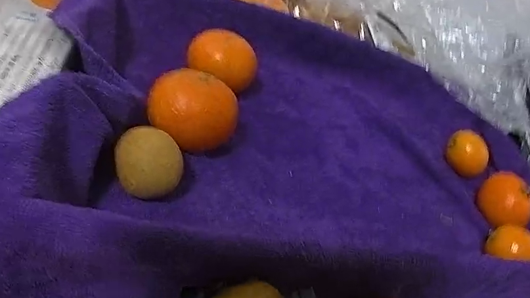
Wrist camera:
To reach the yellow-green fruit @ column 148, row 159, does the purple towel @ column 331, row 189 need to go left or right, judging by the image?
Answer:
Left.
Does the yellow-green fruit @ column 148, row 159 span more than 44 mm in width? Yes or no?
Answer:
No.
